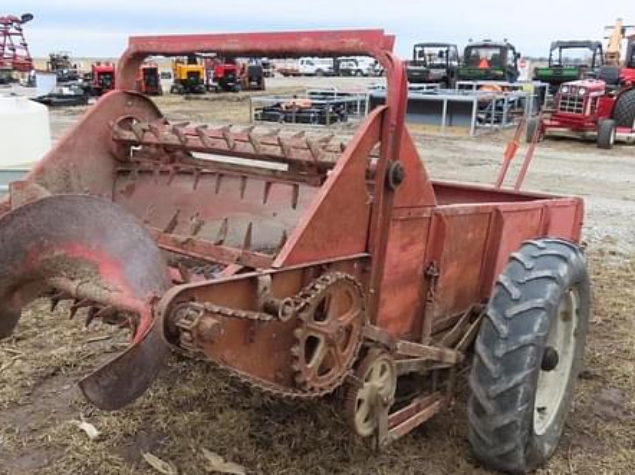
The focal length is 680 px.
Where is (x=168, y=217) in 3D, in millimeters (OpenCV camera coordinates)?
(-712, -97, 3218)

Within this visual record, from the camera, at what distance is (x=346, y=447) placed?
3.01 m

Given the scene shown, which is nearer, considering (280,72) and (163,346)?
(163,346)

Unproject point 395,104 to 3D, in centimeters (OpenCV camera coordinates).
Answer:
(27, -46, 236)

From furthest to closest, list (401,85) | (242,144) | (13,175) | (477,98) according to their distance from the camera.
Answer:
(477,98) → (13,175) → (242,144) → (401,85)

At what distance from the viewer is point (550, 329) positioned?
2.95m

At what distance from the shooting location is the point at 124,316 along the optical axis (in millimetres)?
2137

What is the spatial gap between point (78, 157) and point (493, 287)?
1994 millimetres

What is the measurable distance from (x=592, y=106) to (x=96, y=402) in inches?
608

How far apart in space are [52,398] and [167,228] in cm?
115

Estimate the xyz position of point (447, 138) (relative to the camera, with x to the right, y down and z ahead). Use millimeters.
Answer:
(2982, -2283, 15960)

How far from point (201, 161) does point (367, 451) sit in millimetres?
1530

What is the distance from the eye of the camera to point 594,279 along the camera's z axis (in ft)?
18.7

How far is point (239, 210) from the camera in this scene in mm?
3226

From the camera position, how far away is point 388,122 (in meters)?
2.39

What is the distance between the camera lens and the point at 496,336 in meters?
2.70

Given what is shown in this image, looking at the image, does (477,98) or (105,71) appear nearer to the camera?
(477,98)

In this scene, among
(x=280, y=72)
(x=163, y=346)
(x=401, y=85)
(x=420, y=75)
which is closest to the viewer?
(x=163, y=346)

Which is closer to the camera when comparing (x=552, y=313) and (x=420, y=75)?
(x=552, y=313)

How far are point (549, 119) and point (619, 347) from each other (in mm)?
12715

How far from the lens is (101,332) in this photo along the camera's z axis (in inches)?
168

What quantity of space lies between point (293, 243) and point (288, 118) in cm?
1471

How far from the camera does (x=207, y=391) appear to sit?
11.4 feet
